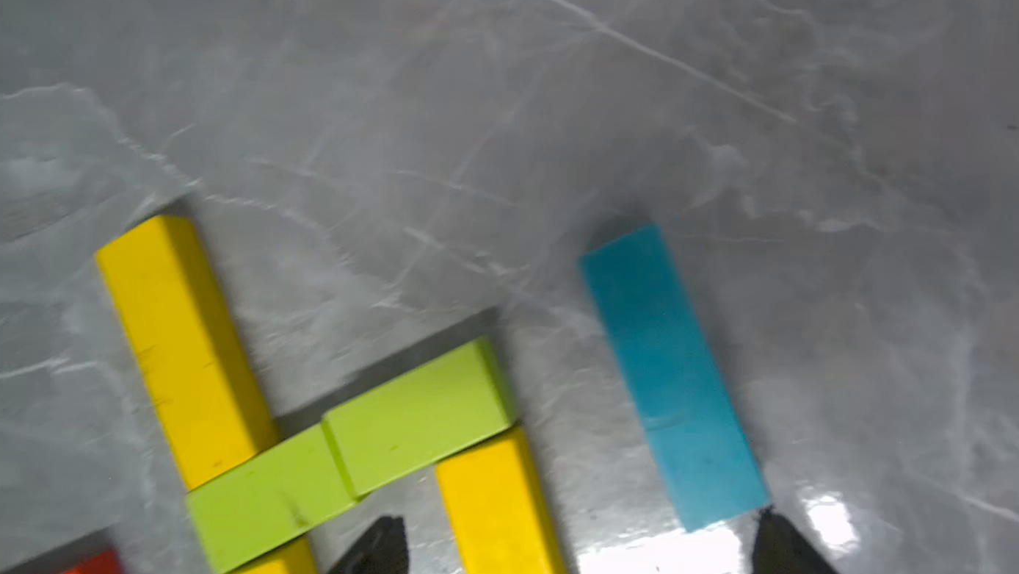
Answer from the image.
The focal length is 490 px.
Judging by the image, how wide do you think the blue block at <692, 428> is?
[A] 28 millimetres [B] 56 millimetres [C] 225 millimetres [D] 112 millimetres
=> [A]
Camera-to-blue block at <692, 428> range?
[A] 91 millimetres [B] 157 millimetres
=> [B]
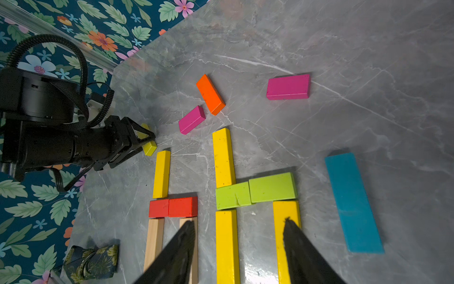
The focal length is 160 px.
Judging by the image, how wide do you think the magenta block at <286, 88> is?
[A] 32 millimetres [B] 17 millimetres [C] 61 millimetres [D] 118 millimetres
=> [A]
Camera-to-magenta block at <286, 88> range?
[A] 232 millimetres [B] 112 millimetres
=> [A]
